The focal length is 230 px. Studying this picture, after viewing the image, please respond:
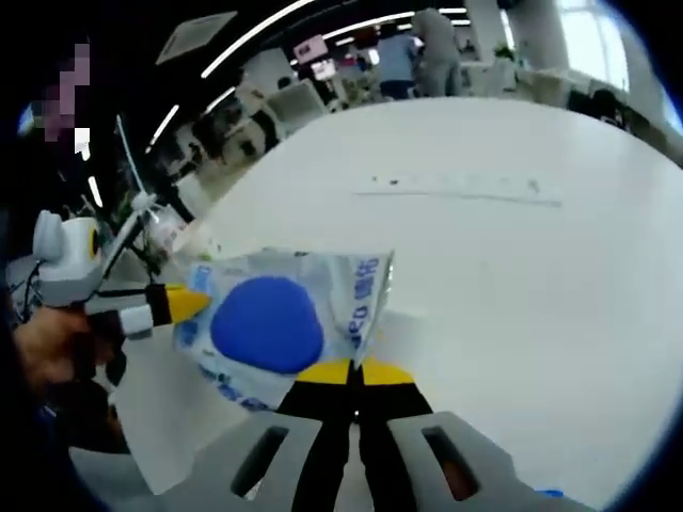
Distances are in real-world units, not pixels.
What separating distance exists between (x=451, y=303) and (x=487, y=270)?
47mm

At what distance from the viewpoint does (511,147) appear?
0.285 m

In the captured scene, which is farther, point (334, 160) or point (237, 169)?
point (237, 169)

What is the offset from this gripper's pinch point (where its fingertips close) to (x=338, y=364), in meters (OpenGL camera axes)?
(-0.018, 0.004, 0.024)

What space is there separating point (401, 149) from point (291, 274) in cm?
32.5

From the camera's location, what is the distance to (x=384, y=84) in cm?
176.8

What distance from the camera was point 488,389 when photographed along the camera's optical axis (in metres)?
0.118

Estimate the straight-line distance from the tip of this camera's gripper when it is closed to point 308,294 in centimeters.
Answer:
5.9

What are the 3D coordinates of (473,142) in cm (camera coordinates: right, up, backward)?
(22.0, 21.3, -32.6)

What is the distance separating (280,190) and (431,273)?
13.64 inches

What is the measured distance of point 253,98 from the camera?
228.6 centimetres

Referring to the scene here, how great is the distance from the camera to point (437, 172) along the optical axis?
0.965 feet

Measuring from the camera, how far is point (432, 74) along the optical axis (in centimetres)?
157.1

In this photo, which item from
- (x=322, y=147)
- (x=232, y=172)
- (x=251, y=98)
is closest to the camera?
(x=322, y=147)

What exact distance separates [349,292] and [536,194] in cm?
26.6

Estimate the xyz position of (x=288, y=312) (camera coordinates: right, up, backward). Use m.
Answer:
(-0.044, -0.036, -0.151)

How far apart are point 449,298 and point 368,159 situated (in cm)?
30.4

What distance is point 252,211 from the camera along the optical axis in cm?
40.4

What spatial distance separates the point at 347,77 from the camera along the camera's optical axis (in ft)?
10.872

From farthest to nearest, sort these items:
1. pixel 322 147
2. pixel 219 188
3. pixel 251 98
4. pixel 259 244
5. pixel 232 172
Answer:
pixel 232 172, pixel 219 188, pixel 251 98, pixel 322 147, pixel 259 244

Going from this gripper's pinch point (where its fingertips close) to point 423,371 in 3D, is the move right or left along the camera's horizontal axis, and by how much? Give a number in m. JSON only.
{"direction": "right", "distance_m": 0.041}

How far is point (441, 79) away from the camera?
1.603 m

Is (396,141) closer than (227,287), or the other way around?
(227,287)

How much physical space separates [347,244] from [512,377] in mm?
210

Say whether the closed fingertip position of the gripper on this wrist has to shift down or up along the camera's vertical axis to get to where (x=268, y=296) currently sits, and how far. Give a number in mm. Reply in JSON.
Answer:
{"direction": "up", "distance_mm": 28}

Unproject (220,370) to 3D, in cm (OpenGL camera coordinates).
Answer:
(-11.0, -9.3, -15.1)

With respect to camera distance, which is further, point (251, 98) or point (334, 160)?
point (251, 98)
